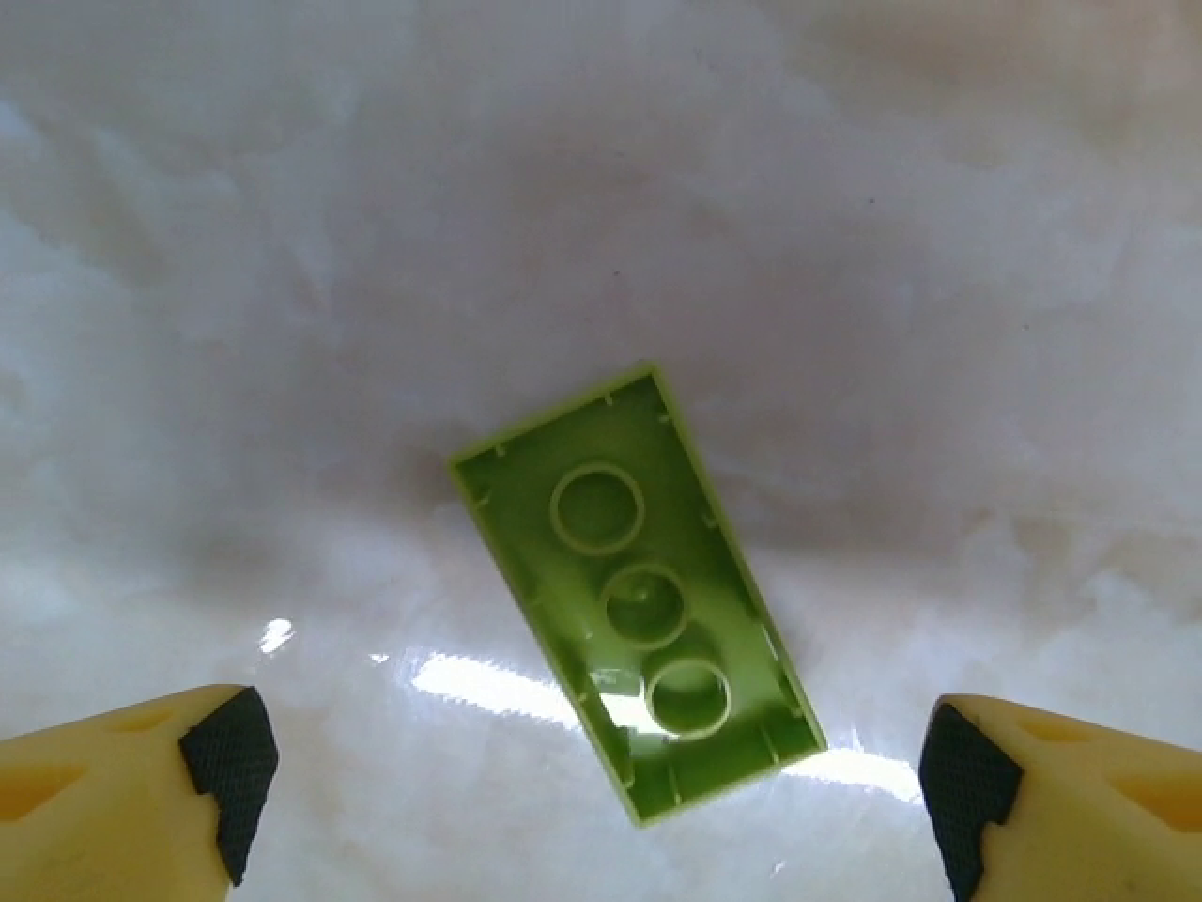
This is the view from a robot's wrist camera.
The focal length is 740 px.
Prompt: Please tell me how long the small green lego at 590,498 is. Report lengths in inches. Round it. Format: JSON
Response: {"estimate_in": 3}

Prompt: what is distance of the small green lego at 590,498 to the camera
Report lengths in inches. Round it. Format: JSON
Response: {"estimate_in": 4}

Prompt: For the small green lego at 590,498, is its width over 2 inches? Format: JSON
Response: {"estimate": false}

